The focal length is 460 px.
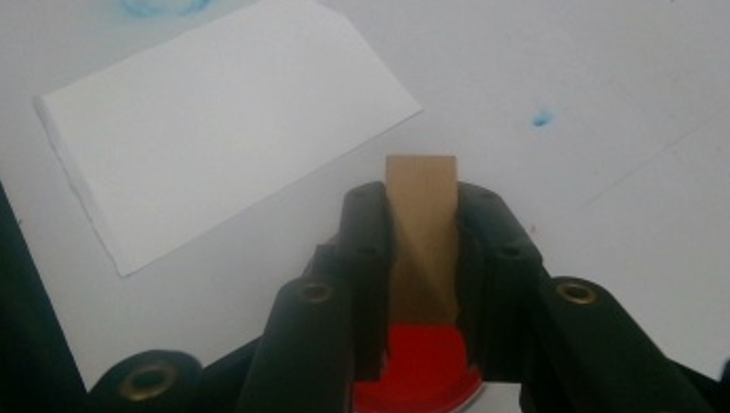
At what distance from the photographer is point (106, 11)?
240 mm

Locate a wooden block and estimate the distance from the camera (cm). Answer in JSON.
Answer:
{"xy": [420, 232], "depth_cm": 9.7}

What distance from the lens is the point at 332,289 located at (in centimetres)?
7.3

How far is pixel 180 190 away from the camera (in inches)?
7.89

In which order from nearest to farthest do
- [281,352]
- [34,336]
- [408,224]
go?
[281,352], [408,224], [34,336]

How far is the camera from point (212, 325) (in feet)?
0.59

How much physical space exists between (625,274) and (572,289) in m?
0.15

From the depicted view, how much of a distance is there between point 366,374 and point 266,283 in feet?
0.37

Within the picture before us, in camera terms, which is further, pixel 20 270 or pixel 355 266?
pixel 20 270

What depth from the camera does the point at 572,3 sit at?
0.846ft

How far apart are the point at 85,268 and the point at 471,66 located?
19.9 cm

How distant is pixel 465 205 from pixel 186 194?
0.14m

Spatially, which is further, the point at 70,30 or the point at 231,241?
the point at 70,30

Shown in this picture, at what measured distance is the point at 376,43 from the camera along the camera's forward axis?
23.9cm

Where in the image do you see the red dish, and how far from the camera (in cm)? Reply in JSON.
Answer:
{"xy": [414, 374], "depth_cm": 16.2}

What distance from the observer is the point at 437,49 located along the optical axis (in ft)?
0.78

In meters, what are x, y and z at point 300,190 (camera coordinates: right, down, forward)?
(-0.028, -0.007, 0.203)

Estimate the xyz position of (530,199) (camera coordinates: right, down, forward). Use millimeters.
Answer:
(75, -3, 206)

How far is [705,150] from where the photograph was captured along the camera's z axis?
22.2 centimetres
